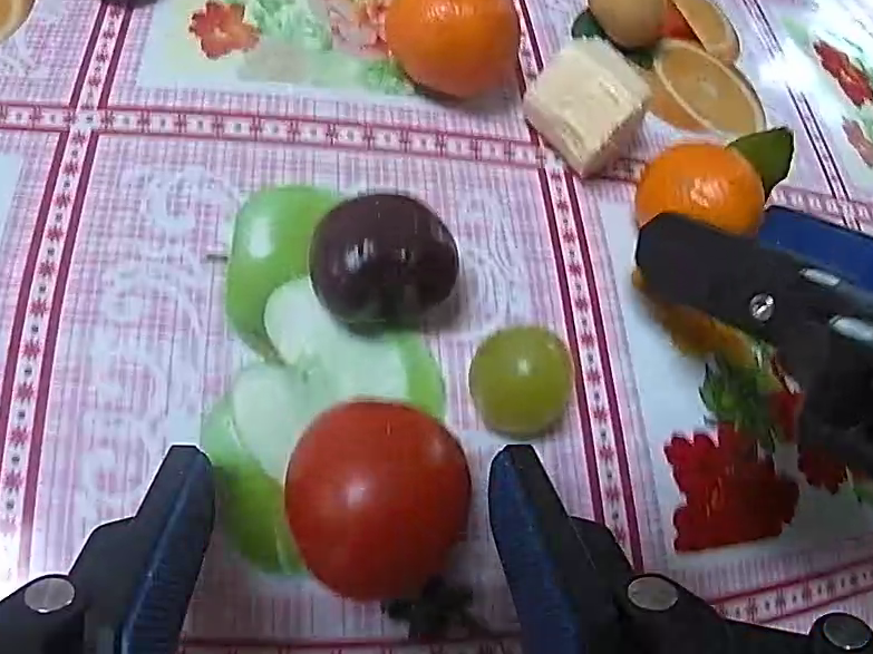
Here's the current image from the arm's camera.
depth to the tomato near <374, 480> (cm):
10.4
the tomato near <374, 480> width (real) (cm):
3.1
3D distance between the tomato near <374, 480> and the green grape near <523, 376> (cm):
3.9
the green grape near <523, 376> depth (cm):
12.7
